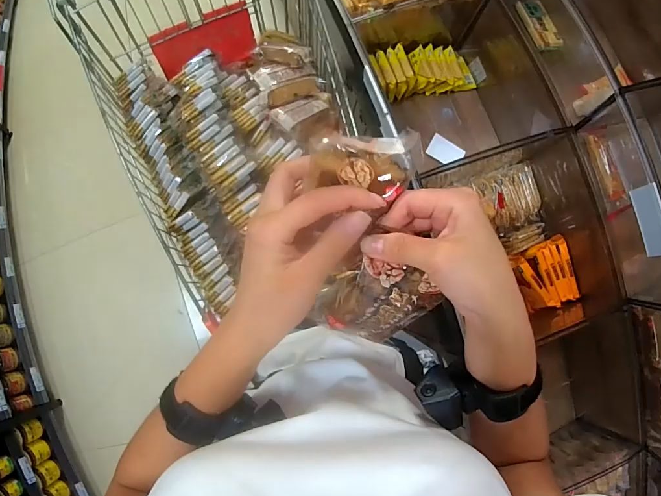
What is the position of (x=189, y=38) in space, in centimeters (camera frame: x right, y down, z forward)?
(-30.1, -45.4, 73.7)

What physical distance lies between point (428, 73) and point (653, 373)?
0.701 meters

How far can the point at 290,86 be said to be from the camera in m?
0.698

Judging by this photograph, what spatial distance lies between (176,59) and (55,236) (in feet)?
3.848

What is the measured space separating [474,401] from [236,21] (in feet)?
2.734

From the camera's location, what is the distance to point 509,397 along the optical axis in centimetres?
26.7

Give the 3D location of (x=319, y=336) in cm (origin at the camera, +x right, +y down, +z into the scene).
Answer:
(-1.2, 9.2, 40.8)

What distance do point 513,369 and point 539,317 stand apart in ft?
1.639

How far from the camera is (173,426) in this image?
260mm

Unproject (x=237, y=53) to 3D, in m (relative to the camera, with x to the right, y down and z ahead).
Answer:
(-0.215, -0.453, 0.834)

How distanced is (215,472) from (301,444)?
0.059 metres

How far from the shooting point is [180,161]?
0.694 meters

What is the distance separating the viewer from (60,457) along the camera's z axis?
108.6cm

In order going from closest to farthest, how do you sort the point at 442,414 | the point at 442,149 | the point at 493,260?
the point at 493,260 < the point at 442,414 < the point at 442,149

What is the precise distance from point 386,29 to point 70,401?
1645mm

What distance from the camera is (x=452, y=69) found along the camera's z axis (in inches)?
29.24

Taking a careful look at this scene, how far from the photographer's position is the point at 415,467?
0.213m

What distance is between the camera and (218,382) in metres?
0.251

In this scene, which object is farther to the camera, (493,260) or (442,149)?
(442,149)

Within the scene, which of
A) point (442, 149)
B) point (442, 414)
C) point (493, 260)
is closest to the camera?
point (493, 260)

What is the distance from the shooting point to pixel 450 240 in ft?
0.735
